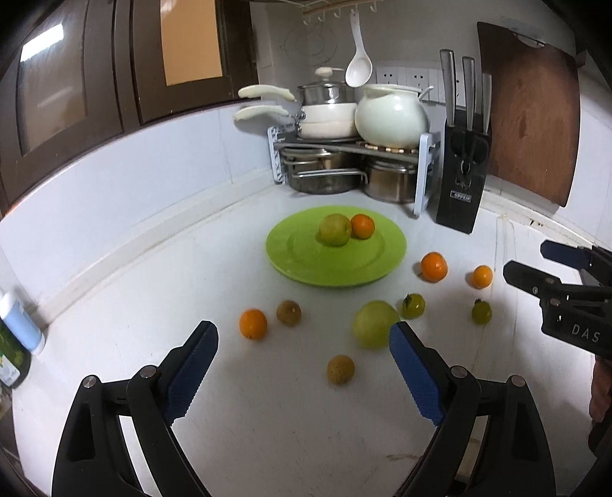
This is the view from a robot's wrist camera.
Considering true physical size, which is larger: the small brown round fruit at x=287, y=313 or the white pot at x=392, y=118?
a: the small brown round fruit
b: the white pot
b: the white pot
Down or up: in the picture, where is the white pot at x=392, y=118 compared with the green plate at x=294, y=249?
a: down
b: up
b: up
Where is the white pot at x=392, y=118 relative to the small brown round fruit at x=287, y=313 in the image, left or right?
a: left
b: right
b: right
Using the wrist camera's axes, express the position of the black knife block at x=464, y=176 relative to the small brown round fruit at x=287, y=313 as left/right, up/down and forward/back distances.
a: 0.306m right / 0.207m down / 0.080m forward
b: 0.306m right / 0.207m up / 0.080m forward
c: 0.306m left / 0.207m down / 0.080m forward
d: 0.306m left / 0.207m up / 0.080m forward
b: 0.306m right / 0.207m up / 0.080m forward
